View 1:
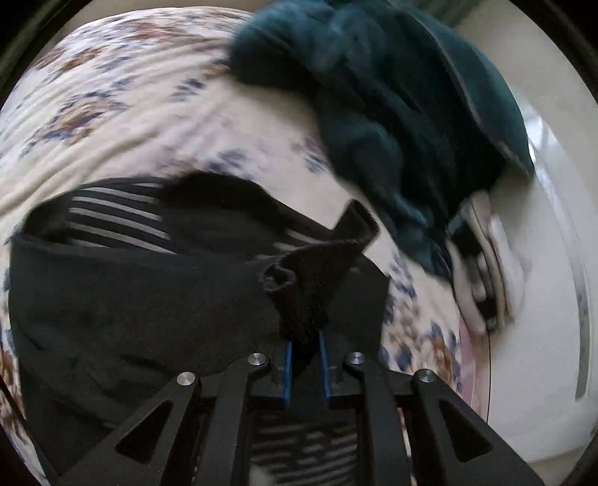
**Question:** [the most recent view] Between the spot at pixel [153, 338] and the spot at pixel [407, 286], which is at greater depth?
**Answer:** That would be the spot at pixel [407, 286].

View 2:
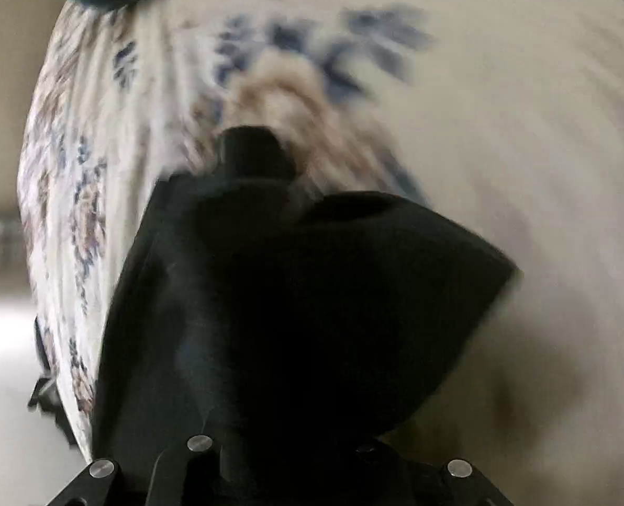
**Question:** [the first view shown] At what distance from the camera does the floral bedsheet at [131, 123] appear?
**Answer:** Close to 0.220 metres.

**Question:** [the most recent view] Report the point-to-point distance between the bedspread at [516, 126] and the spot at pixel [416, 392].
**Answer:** Around 0.133 metres, point to point.

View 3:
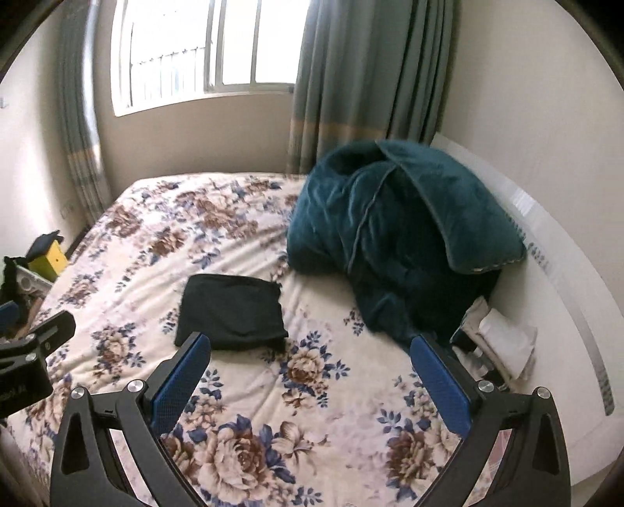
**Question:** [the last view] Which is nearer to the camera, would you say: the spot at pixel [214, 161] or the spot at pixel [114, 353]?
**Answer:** The nearer one is the spot at pixel [114, 353].

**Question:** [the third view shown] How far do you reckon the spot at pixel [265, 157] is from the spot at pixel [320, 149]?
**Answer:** 0.399 metres or so.

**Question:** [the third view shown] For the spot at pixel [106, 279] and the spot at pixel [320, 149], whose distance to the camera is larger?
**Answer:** Farther: the spot at pixel [320, 149]

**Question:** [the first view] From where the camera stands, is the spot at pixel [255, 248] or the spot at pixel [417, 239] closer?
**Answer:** The spot at pixel [255, 248] is nearer.

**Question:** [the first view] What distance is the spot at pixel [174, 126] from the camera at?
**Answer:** I'd estimate 0.249 metres.

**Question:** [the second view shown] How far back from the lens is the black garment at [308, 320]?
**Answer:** It's about 0.091 metres away.

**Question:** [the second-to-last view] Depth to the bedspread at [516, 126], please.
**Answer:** 0.126 metres from the camera.

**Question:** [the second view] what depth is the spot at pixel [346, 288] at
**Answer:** Roughly 0.094 metres.

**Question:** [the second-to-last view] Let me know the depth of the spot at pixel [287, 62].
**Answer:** 0.191 metres, roughly.

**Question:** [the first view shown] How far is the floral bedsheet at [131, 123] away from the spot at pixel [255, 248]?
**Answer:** That's roughly 0.276 metres.

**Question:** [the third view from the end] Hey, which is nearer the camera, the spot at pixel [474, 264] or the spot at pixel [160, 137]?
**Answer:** The spot at pixel [160, 137] is closer to the camera.

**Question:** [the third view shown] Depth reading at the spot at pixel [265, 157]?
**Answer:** Its depth is about 1.522 metres.

